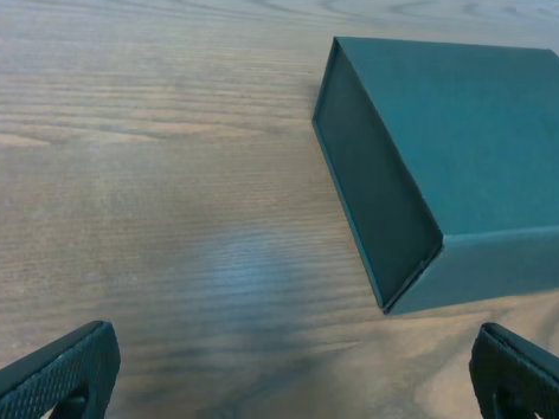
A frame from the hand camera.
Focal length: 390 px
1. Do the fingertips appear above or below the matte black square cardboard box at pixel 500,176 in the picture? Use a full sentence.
The fingertips appear below the matte black square cardboard box at pixel 500,176 in the picture.
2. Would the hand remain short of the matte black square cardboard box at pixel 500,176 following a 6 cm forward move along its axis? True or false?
true
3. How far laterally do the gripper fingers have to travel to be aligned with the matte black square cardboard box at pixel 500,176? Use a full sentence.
The left/right displacement of the matte black square cardboard box at pixel 500,176 relative to the tool tip is 11.6 cm right.
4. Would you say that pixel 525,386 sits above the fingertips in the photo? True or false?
False.
